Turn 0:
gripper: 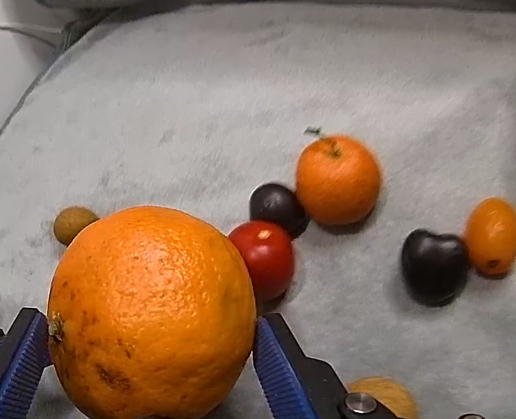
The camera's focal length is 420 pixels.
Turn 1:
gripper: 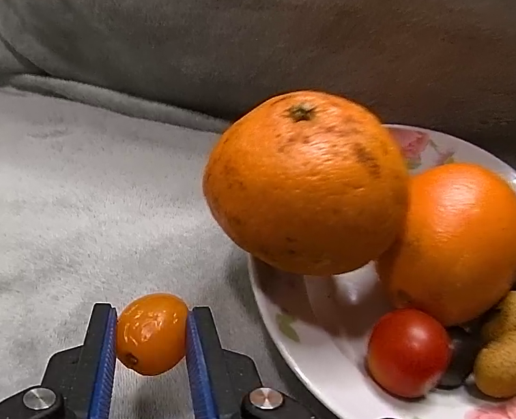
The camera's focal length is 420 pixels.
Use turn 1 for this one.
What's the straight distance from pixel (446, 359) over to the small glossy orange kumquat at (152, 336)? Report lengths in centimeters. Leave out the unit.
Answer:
10.3
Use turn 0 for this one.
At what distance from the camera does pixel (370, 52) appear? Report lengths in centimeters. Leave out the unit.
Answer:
22.4
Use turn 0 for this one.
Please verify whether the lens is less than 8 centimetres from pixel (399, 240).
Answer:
no
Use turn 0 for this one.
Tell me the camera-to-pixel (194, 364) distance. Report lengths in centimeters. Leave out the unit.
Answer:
10.0
